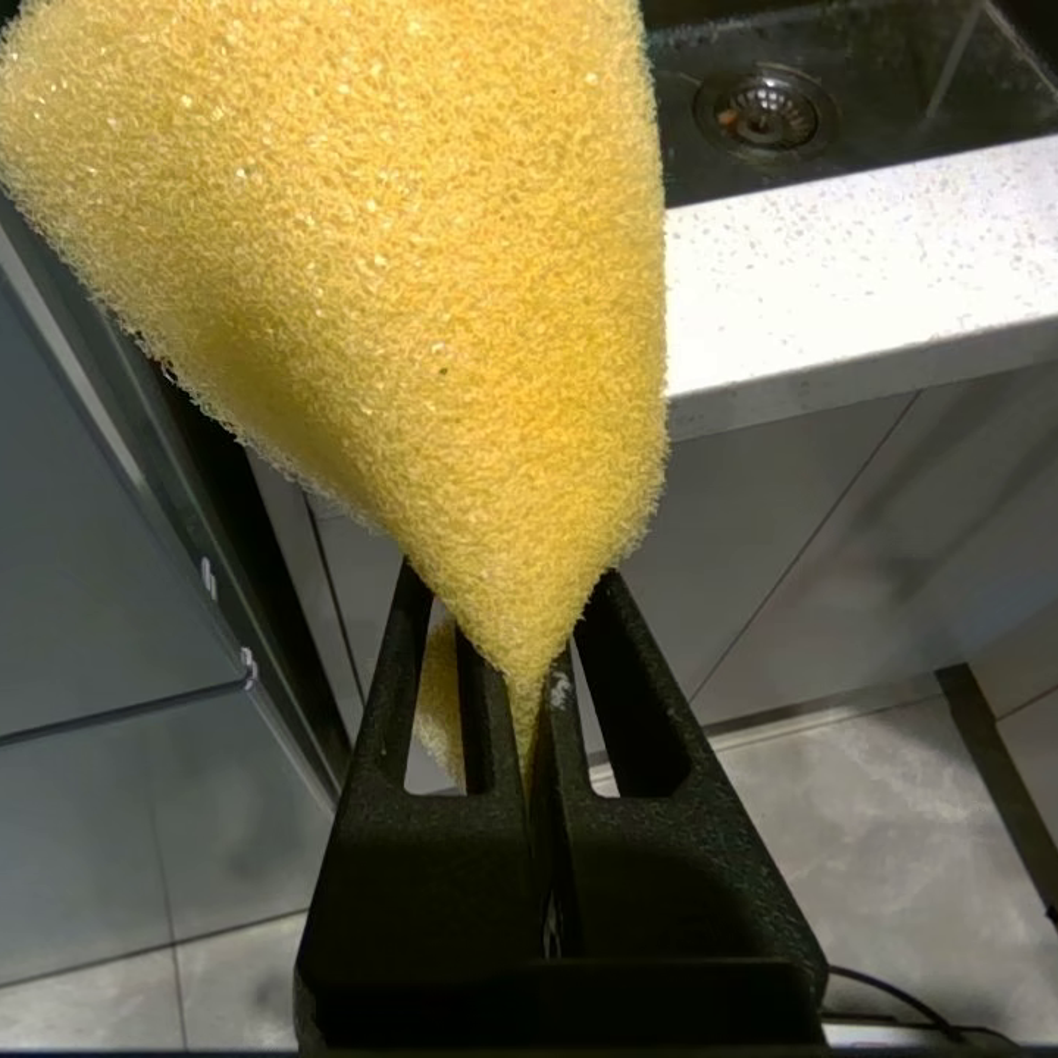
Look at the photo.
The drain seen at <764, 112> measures 114 millimetres across.
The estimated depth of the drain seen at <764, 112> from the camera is 791 millimetres.
